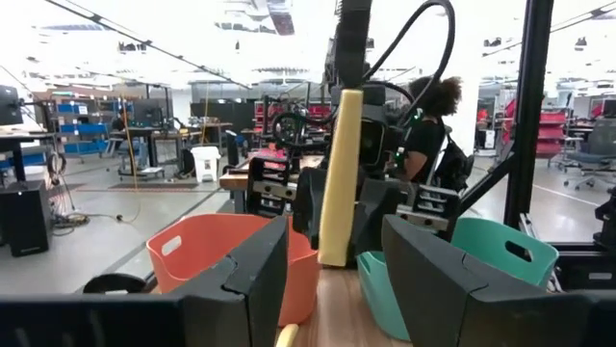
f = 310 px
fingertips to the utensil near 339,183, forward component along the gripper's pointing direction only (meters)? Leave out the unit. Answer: 0.083
